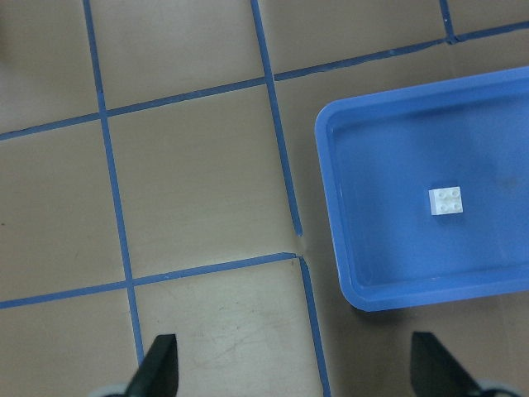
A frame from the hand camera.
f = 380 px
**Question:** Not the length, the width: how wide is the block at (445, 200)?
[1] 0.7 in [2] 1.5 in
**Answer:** [2]

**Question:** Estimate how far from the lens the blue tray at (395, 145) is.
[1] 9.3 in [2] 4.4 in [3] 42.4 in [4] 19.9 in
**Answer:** [4]

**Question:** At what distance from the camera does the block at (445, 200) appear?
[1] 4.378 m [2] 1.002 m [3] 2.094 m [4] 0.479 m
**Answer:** [4]

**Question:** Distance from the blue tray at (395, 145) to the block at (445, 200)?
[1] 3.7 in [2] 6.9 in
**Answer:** [1]

